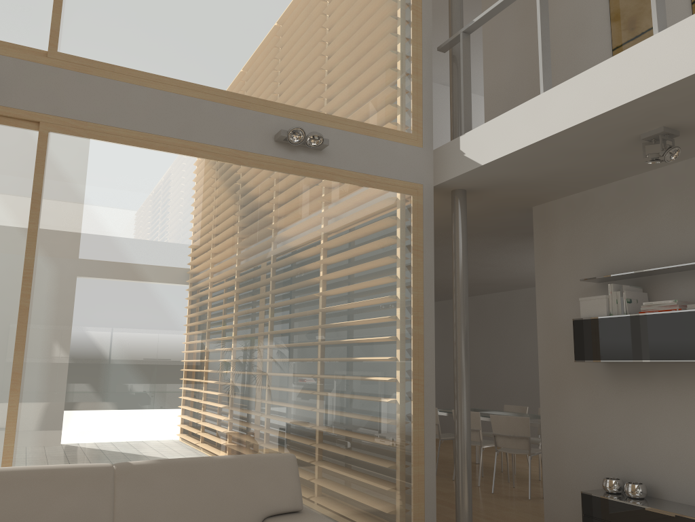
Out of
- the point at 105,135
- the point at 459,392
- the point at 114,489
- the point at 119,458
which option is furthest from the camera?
the point at 459,392

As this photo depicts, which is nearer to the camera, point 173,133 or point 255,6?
point 173,133

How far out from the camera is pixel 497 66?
19.4 ft

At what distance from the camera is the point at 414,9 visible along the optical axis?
16.2 feet

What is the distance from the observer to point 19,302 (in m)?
3.32

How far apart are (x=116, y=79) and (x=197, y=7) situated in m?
0.78

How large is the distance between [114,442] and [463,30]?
3802 millimetres

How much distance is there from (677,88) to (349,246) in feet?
7.30

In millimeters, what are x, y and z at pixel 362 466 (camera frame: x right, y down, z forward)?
(100, 1402, 4110)

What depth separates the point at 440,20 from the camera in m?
7.22

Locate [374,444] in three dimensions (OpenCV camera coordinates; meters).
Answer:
(0.19, 1.28, 4.18)

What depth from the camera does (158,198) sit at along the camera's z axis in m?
3.73

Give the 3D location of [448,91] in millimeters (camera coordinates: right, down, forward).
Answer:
(1488, -2501, 8888)

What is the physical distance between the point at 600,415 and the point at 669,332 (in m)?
1.02

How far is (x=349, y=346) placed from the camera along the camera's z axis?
4200 millimetres

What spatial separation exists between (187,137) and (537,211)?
3.03 metres

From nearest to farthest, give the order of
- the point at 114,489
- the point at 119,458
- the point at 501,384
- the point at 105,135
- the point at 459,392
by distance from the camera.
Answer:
the point at 114,489
the point at 119,458
the point at 105,135
the point at 459,392
the point at 501,384

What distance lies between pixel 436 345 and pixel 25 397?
1016 cm

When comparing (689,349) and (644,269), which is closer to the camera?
(689,349)

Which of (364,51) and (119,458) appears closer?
(119,458)

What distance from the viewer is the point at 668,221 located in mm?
4137

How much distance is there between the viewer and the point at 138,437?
3474 mm

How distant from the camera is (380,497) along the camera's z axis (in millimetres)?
4139
